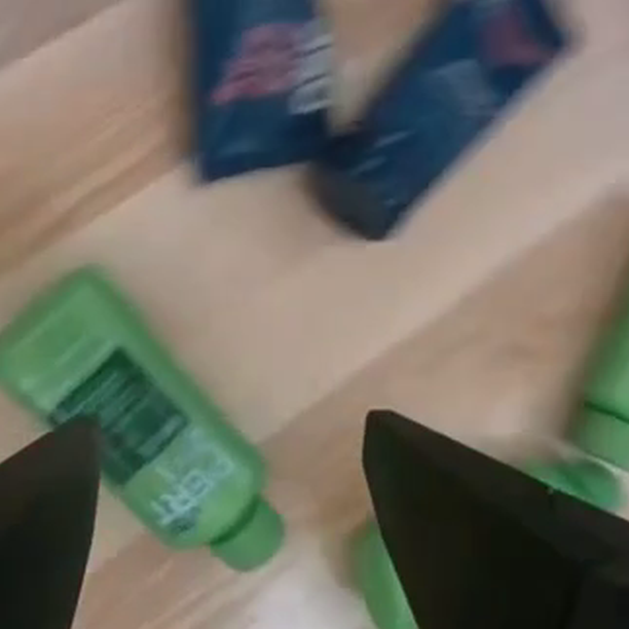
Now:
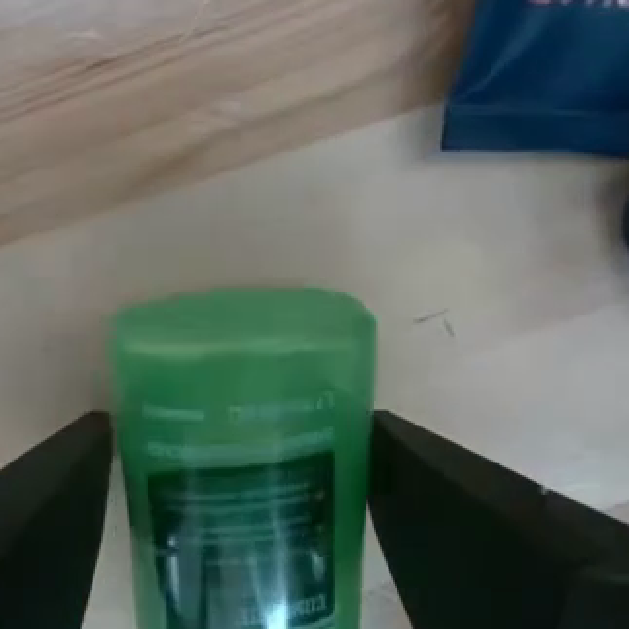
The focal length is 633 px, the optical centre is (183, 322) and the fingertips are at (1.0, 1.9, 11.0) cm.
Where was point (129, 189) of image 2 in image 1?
[30, 249]
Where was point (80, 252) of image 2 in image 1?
[7, 294]
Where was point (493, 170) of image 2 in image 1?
[236, 184]
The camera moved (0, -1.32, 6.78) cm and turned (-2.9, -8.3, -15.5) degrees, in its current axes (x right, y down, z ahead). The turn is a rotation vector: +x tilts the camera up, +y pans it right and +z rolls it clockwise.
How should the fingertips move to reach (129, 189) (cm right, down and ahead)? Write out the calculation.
In image 1: (30, 249)
Lens distortion: small
Corrected for the turn = (30, 249) rotated by (2.9, 8.3, 15.5) degrees = (151, 193)
Parallax in x = 151 - 129 = 22 px
Pixels from centre = 151 - 183 = -32 px
Depth = (focal length × move right - pixels from centre × move ahead) / parallax = (633 × 0 - (-32) × 6.78) / 22 = (0 - (-216.96)) / 22 = 216.96 / 22 = 9.9 cm
Right of the camera = (x - centre x) × depth / focal length = (129 - 183) × 9.9 / 633 = -0.8 cm
Down from the camera = (y - centre y) × depth / focal length = (189 - 322) × 9.9 / 633 = -2.1 cm
Offset = (right, down, depth) - fingertips = (-0.8, -2.1, 9.9) - (1.0, 1.9, 11.0) = (-1.8, -4.0, -1.1) cm
Between the fingers? no
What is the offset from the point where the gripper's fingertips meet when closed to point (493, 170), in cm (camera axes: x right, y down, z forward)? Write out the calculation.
In image 1: (236, 184)
Lens distortion: small
Corrected for the turn = (236, 184) rotated by (2.9, 8.3, 15.5) degrees = (371, 179)
Parallax in x = 371 - 493 = -122 px
Pixels from centre = 371 - 183 = 188 px
Depth = (focal length × move right - pixels from centre × move ahead) / parallax = (633 × 0 - 188 × 6.78) / (-122) = (0 - 1274.64) / (-122) = -1274.64 / (-122) = 10.4 cm
Right of the camera = (x - centre x) × depth / focal length = (493 - 183) × 10.4 / 633 = 5.1 cm
Down from the camera = (y - centre y) × depth / focal length = (170 - 322) × 10.4 / 633 = -2.5 cm
Offset = (right, down, depth) - fingertips = (5.1, -2.5, 10.4) - (1.0, 1.9, 11.0) = (4.1, -4.4, -0.6) cm
Between the fingers? no
